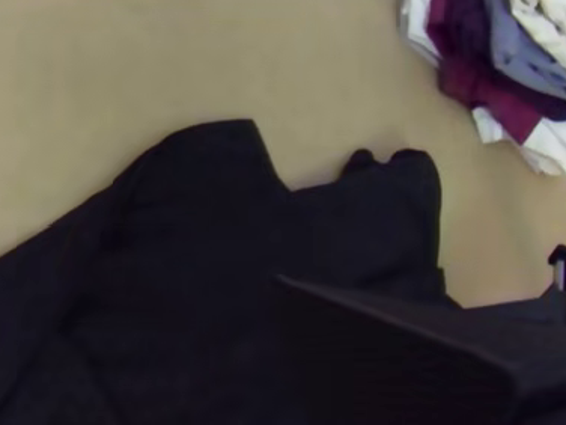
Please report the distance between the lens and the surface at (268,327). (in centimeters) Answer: Around 32.8 centimeters.
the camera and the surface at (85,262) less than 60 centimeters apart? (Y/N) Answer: Y.
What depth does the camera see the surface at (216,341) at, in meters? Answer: Around 0.308 meters.
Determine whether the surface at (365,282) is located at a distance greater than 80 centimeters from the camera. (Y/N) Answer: N.
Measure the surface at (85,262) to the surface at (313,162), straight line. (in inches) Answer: Around 8.0 inches.
